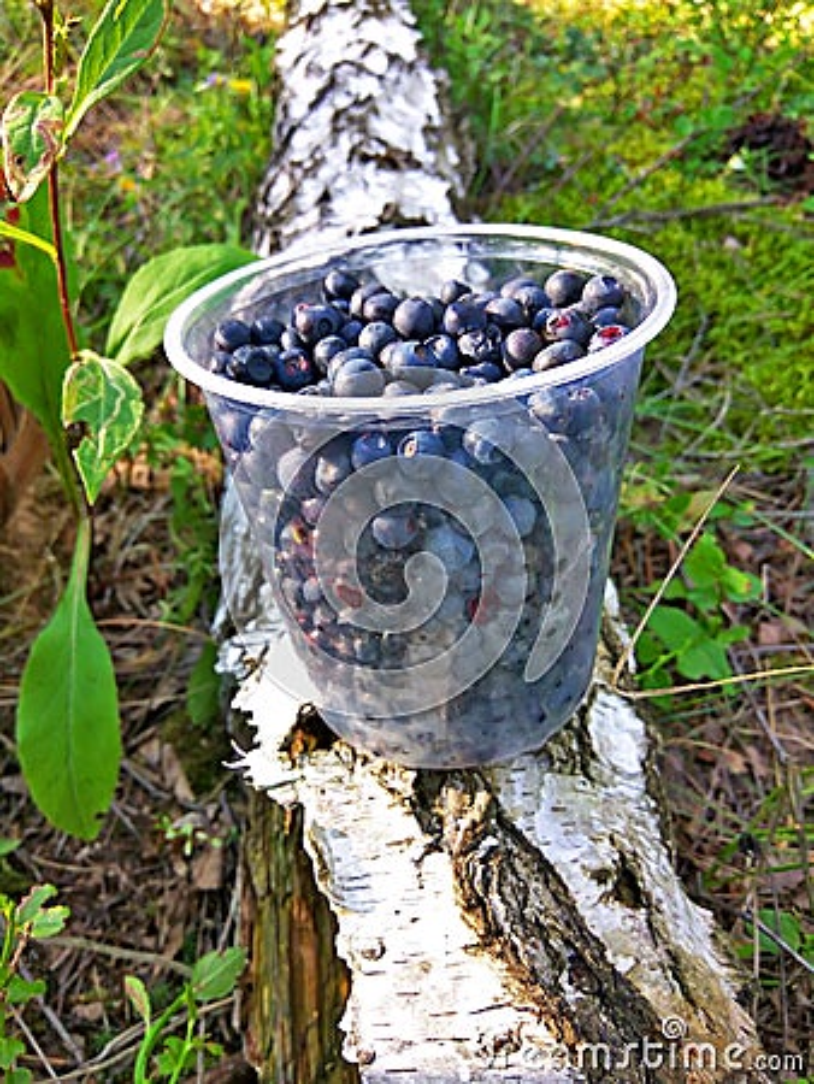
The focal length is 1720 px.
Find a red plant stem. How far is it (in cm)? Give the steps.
Position in the image: (61, 258)
Edges: (51, 167), (73, 355)
Size in pixels = √((73 − 51)² + (355 − 167)²) = 189 px
Actual size ≈ 4.4 cm
Depth = focal length × actual size ÷ size in pixels = 1720 × 4.4 ÷ 189 = 40.0 cm
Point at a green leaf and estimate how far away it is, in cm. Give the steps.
Position in the image: (71, 711)
Edges: (71, 834), (83, 521)
Size in pixels = √((83 − 71)² + (834 − 521)²) = 313 px
Actual size ≈ 8.4 cm
Depth = focal length × actual size ÷ size in pixels = 1720 × 8.4 ÷ 313 = 46.2 cm
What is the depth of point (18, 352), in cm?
48.3
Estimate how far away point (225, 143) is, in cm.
67.0
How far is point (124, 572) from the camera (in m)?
0.558
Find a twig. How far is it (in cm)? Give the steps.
Position in the image: (685, 213)
Edges: (588, 227), (779, 201)
Size in pixels = √((779 − 588)² + (227 − 201)²) = 193 px
Actual size ≈ 7.2 cm
Depth = focal length × actual size ÷ size in pixels = 1720 × 7.2 ÷ 193 = 64.2 cm
